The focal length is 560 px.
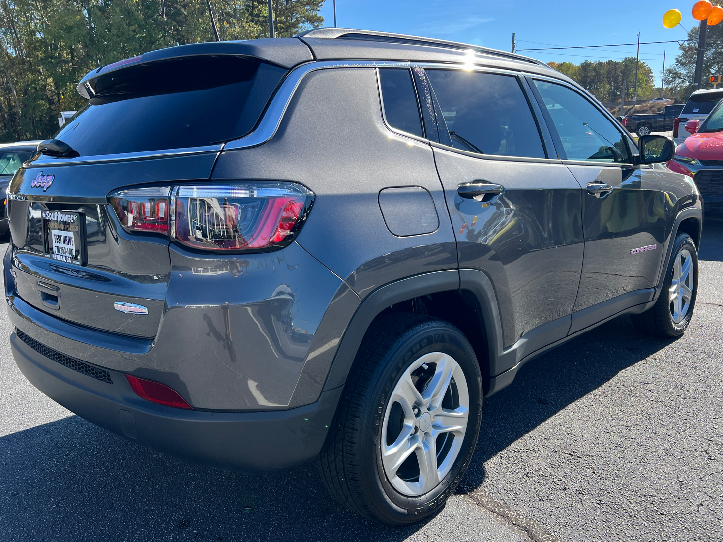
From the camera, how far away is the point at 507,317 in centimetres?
250

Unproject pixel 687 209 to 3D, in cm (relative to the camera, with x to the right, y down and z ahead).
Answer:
(227, -43, 393)

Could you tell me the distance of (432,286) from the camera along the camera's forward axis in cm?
212

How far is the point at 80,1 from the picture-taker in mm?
43081

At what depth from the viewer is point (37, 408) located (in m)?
3.29

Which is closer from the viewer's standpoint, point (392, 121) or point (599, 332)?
point (392, 121)

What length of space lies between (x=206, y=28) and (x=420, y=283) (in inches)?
1836

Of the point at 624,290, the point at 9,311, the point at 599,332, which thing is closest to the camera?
the point at 9,311

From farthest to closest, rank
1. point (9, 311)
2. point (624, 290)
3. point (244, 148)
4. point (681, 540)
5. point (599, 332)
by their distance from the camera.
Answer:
point (599, 332) > point (624, 290) > point (9, 311) > point (681, 540) > point (244, 148)

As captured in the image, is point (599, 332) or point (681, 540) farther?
point (599, 332)

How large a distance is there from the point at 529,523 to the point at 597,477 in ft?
1.62

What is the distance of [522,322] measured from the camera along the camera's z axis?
2.61 meters

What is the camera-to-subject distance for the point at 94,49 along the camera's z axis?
42.5 meters

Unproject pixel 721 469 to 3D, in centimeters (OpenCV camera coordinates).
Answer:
(163, 90, 255)

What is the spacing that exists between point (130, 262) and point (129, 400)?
18.1 inches

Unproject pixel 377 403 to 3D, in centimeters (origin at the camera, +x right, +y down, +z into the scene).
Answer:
(6, 46, 195)

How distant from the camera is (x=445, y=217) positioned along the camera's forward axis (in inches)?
85.0

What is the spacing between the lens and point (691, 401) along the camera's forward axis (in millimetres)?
3213

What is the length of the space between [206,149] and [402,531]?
5.28 ft

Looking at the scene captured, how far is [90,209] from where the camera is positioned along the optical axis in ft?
6.37

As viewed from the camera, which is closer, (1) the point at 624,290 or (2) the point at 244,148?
(2) the point at 244,148

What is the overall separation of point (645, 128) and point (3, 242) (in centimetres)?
1506

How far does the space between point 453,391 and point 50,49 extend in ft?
171
